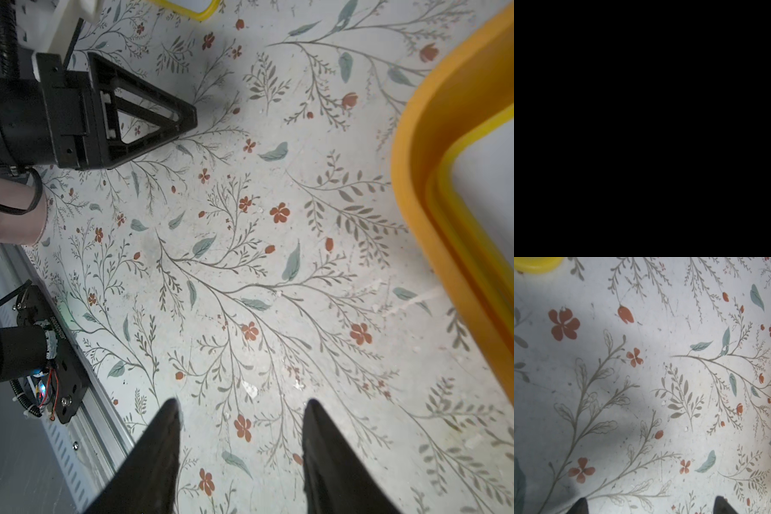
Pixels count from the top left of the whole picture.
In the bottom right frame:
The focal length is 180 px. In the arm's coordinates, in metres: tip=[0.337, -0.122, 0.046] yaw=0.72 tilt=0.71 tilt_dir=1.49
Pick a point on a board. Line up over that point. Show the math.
Board: pixel (529, 264)
Where the gripper would land: (626, 485)
Error right in the picture: about -0.055 m
Error up in the picture: about 0.116 m
Picture right, in the arm's axes = (cos(yaw), sin(yaw)) = (cos(0.72), sin(0.72)) = (0.752, 0.659)
Picture up, in the arm's axes = (-sin(yaw), cos(yaw)) = (-0.659, 0.752)
Move = error right * picture right + error up * picture up = -0.055 * (0.752, 0.659) + 0.116 * (-0.659, 0.752) = (-0.118, 0.051) m
Target = tip + move = (0.337, -0.122) + (-0.118, 0.051) = (0.219, -0.071) m
Distance to move = sqrt((-0.118)^2 + 0.051^2) = 0.129 m
Already lined up (within 0.02 m)? 0.129 >= 0.02, so no
